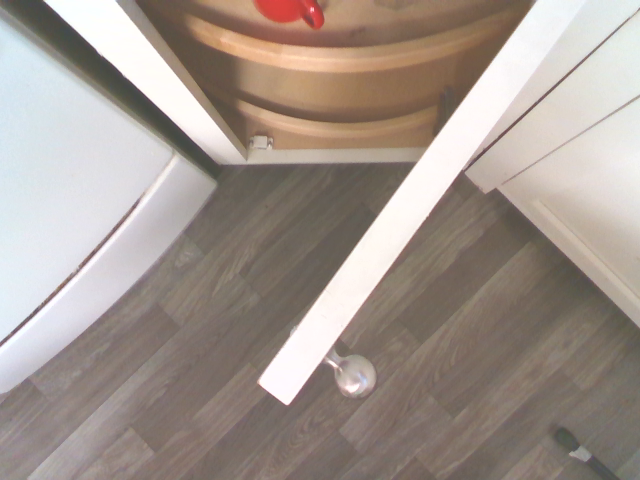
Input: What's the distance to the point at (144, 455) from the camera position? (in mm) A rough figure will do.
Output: I'd say 1071 millimeters.
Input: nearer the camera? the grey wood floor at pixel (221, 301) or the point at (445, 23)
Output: The point at (445, 23), by the look of it.
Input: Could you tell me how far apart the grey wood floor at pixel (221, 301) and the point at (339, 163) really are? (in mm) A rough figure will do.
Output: approx 327 millimeters
